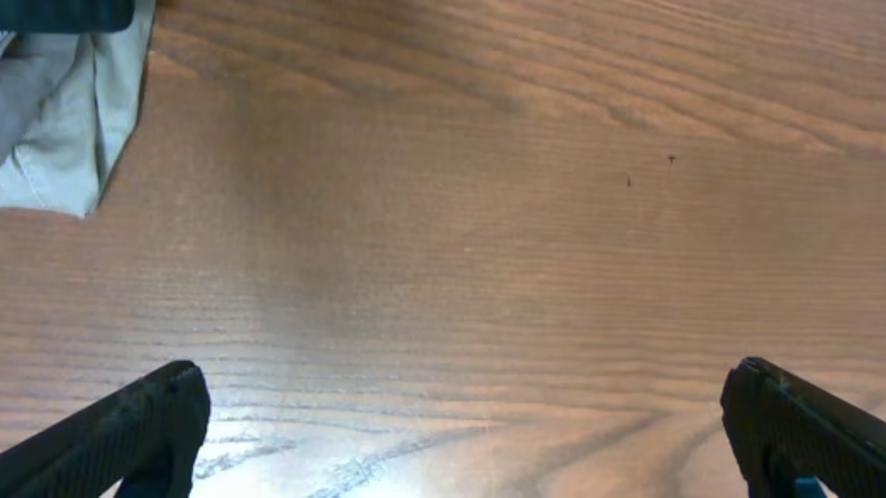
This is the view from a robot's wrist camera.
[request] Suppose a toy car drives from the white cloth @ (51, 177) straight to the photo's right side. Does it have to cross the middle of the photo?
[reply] yes
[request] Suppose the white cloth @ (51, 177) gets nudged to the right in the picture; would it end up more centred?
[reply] yes
